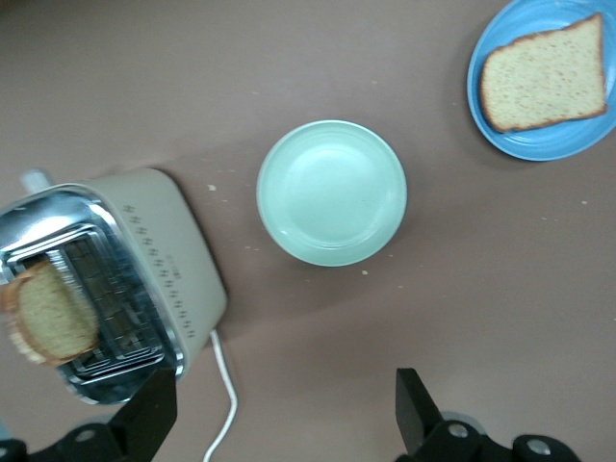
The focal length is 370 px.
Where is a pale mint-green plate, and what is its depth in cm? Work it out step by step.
Position in the image: (332, 183)
Edges: (257, 193), (406, 193)
Span in the image = 406 − 257 = 149 px
Physical span ≈ 20.0 cm
Depth = focal length × physical span / span in the image = 370 × 20.0 / 149 = 49.7 cm
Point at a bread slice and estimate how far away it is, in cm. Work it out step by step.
Position in the image: (544, 79)
Edges: (535, 32), (554, 123)
Span in the image = √((554 − 535)² + (123 − 32)²) = 93 px
Physical span ≈ 10.8 cm
Depth = focal length × physical span / span in the image = 370 × 10.8 / 93 = 43.0 cm
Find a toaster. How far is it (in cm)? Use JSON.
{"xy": [120, 236], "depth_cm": 37.2}
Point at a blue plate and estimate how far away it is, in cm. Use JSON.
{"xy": [523, 16], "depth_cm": 43.7}
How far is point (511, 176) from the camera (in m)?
0.501
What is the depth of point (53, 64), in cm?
50.0
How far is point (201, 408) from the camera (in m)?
0.646
